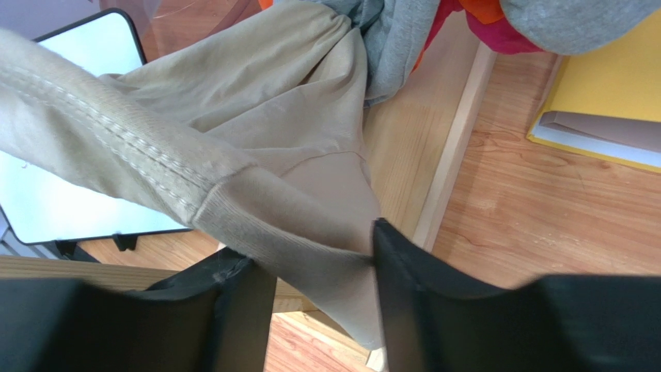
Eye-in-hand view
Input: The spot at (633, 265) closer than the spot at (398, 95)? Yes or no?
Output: Yes.
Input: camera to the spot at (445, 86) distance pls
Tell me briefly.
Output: Somewhere near 41.6 centimeters.
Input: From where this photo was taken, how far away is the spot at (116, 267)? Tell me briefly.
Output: Looks like 20.7 centimeters.
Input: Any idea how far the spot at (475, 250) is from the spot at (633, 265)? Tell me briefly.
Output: Close to 13.4 centimeters.
